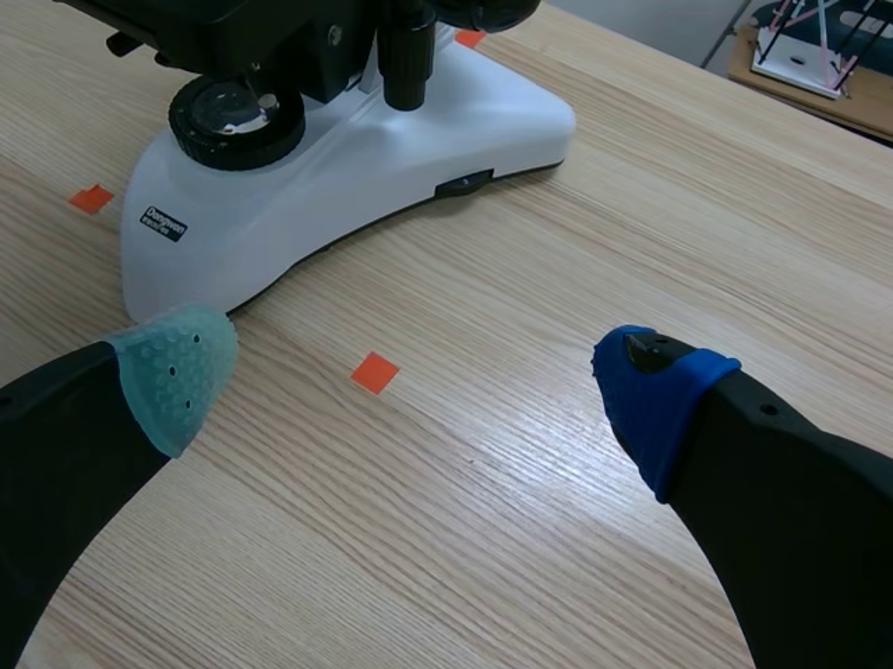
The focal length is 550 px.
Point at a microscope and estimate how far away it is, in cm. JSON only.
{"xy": [332, 114], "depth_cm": 29.0}
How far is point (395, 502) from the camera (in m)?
0.268
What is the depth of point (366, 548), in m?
0.256
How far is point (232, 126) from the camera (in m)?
0.259
